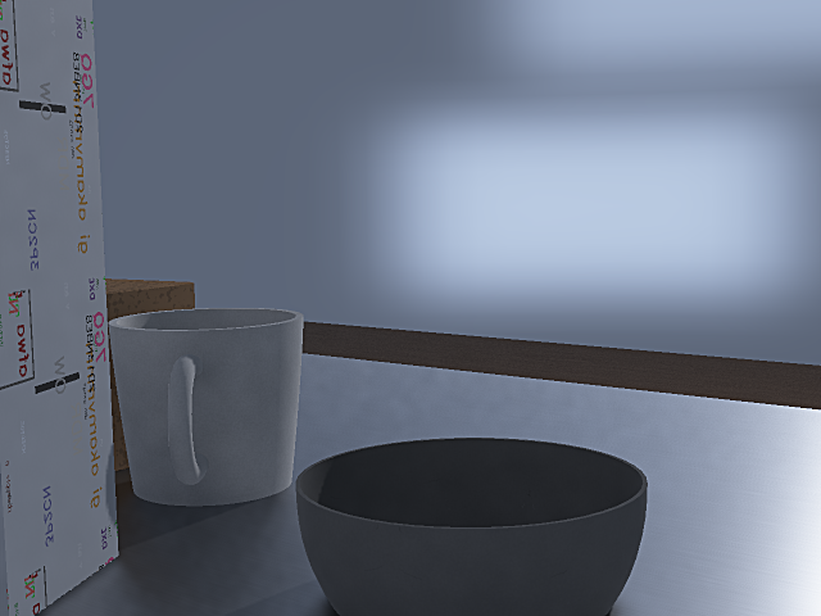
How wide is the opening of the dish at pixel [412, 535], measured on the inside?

12.0 cm

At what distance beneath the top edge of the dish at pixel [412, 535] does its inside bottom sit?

3.9 cm

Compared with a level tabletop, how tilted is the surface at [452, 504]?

72°

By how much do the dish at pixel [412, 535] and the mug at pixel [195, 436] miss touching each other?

7.2 cm

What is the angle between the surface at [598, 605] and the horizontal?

65°

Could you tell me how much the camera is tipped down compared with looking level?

6°

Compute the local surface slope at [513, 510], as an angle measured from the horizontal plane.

70°

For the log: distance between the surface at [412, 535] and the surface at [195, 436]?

19.5 cm

